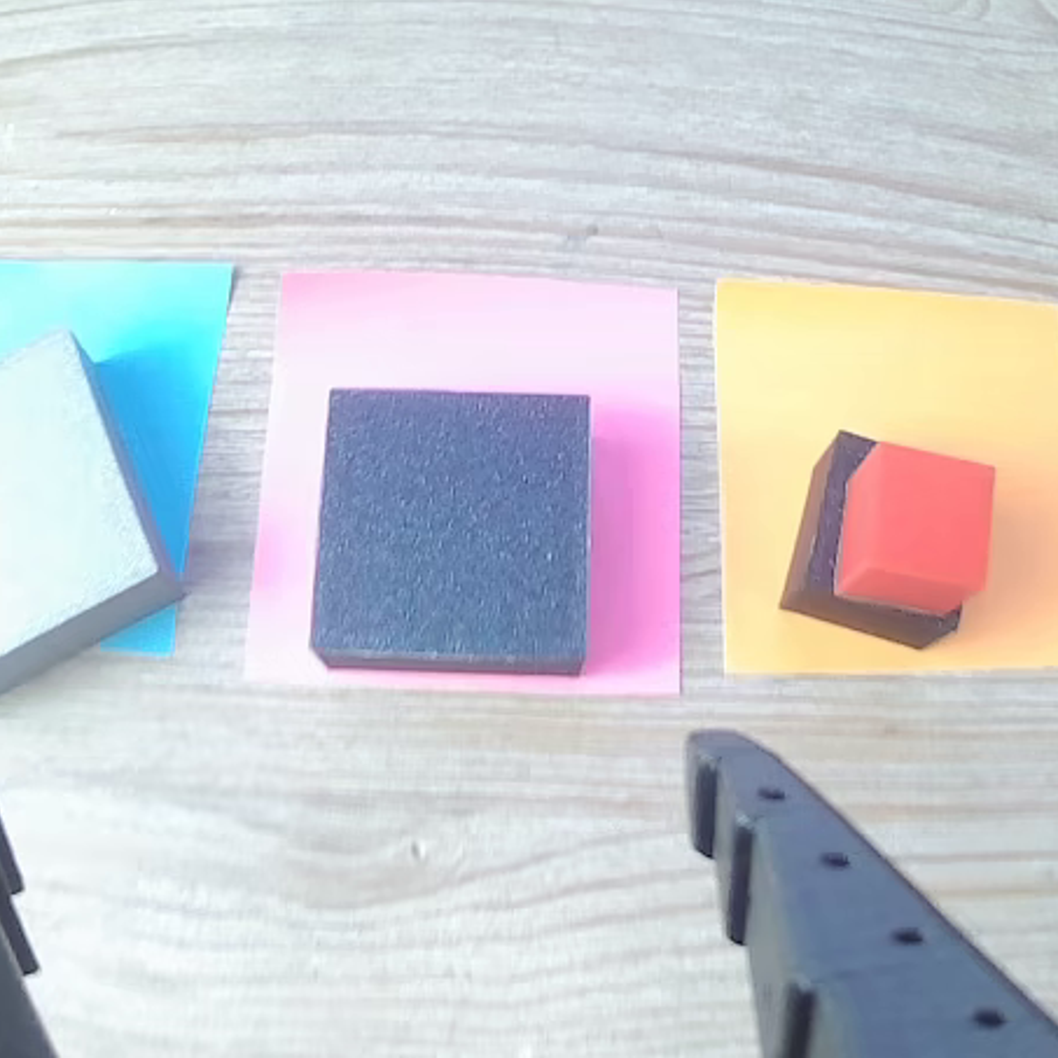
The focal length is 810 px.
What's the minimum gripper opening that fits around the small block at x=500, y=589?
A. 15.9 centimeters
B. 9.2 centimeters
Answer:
B
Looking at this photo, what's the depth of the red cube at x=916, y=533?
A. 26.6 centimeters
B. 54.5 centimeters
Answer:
A
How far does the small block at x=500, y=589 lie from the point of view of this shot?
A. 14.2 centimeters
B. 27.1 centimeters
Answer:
B
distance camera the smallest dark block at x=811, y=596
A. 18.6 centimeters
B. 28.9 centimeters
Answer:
B
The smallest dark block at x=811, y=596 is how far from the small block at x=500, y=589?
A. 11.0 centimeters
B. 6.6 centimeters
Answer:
A
